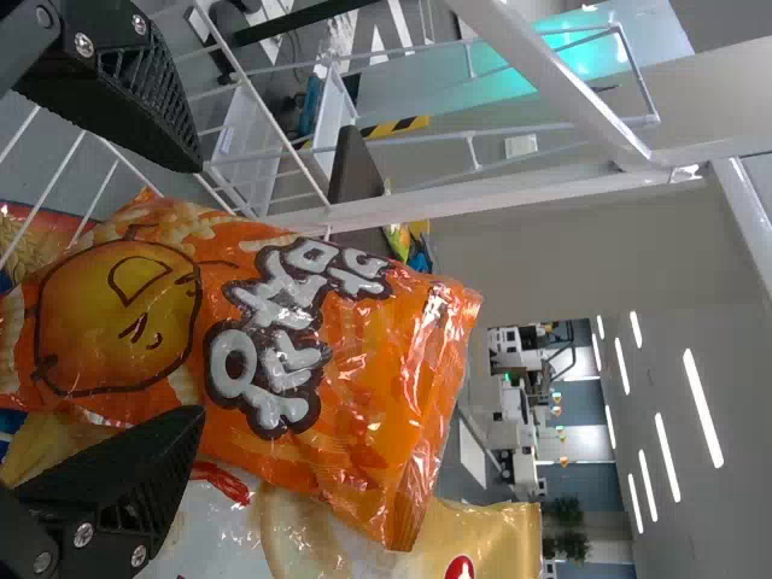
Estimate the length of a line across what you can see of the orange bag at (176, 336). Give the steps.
Real size: about 19.8 cm
Edge pixels: (19, 286), (446, 423)
Size in the image = sqrt((446 - 19)^2 + (423 - 286)^2) = 448 px
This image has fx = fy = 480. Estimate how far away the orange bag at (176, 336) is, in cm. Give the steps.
Depth = focal length * real size / size in the image = 480 * 19.8 / 448 = 21.2 cm
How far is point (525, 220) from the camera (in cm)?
171.5
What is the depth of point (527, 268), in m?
1.91
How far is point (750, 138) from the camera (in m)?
0.27
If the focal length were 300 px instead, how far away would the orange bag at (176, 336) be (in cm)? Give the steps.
Depth = focal length * real size / size in the image = 300 * 19.8 / 448 = 13.3 cm
